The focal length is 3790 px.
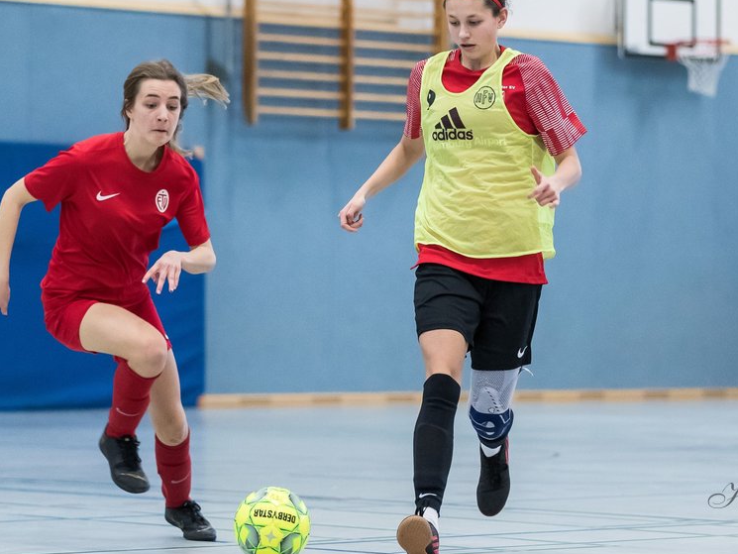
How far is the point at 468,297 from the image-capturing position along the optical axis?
1128cm

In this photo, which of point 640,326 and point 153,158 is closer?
point 153,158

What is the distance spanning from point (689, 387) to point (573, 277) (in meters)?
2.44

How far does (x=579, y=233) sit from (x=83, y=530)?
2445cm

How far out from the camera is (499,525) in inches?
517

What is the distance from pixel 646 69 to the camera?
3779cm

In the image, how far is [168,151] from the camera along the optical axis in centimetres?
1264

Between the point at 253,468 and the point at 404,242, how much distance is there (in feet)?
54.0

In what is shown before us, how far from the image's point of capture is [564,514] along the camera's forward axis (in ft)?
46.2

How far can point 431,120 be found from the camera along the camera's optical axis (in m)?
11.5

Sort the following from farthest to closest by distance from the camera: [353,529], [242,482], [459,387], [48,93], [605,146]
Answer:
[605,146] > [48,93] > [242,482] > [353,529] > [459,387]

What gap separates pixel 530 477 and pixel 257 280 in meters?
16.1

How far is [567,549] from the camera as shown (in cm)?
1158

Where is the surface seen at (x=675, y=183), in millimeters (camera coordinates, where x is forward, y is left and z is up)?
(38213, -3087, 940)

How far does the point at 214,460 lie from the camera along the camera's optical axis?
1982cm

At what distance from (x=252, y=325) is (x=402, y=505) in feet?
62.1

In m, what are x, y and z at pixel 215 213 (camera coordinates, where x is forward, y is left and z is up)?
(33.14, 1.34, 0.55)

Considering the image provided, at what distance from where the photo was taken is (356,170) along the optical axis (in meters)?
34.3

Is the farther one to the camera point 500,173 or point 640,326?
point 640,326

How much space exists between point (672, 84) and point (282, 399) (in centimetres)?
641

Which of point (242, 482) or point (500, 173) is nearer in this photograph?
point (500, 173)

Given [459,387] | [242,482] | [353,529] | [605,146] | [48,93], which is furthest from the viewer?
[605,146]

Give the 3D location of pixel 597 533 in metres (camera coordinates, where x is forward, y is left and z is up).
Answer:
(12.62, -0.76, -0.85)
